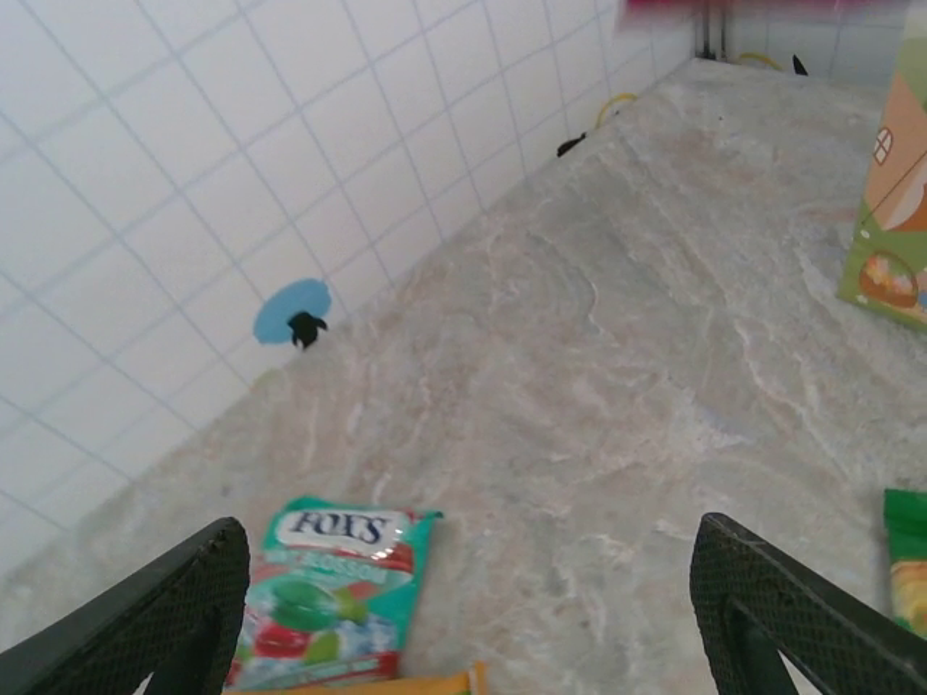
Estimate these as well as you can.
The green packet at (905, 506) lies, in relation to the teal packet at (339, 568), on the right side of it in the image.
best vertical move in the frame to get away from the teal packet at (339, 568): up
